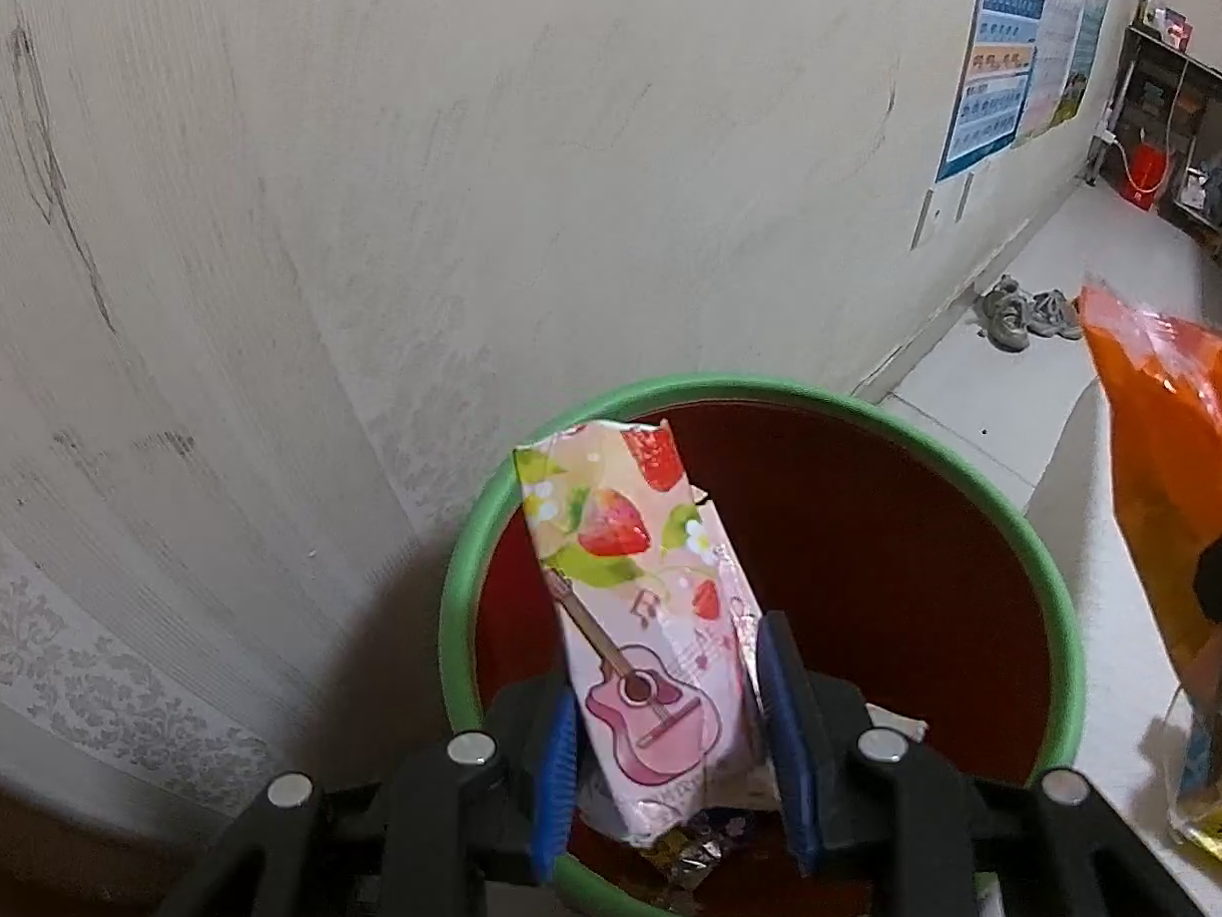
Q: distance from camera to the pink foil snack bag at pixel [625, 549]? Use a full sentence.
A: The estimated depth of the pink foil snack bag at pixel [625, 549] from the camera is 10.3 centimetres.
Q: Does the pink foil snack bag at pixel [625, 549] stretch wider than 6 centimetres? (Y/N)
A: N
